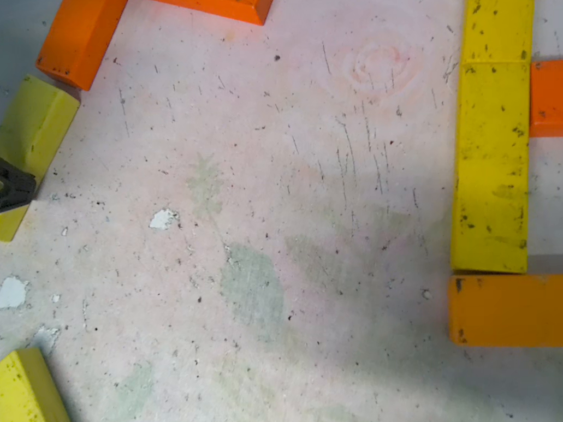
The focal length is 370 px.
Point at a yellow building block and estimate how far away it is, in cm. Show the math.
Location: (490, 211)
Edges: (488, 271), (492, 64)
Size in the image = √((492 - 488)² + (271 - 64)²) = 207 px
Actual size ≈ 9.0 cm
Distance = focal length × actual size / size in the image = 370 × 9.0 / 207 = 16.1 cm
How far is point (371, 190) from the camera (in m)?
0.187
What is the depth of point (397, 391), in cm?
17.2
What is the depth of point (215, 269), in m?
0.196
